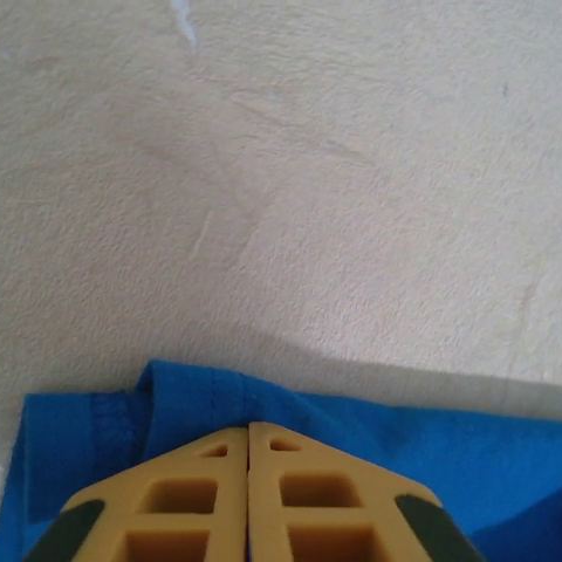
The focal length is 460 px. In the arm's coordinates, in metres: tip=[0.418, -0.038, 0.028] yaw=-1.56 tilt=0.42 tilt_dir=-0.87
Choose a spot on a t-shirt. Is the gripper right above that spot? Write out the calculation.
T-shirt: at (189, 398)
Going straight down, the gripper lands at: (231, 421)
Error right in the picture: about -0.011 m
Error up in the picture: about 0.011 m
Picture right, in the arm's axes = (cos(yaw), sin(yaw)) = (cos(-1.56), sin(-1.56)) = (0.011, -1.000)
Picture up, in the arm's axes = (-sin(yaw), cos(yaw)) = (1.000, 0.011)
Move = error right * picture right + error up * picture up = -0.011 * (0.011, -1.000) + 0.011 * (1.000, 0.011) = (0.011, 0.011) m
New position = tip + move = (0.418, -0.038) + (0.011, 0.011) = (0.429, -0.027) m
Distance to move = sqrt(0.011^2 + 0.011^2) = 0.016 m
Lined up (within 0.02 m)? 0.016 < 0.02, so yes
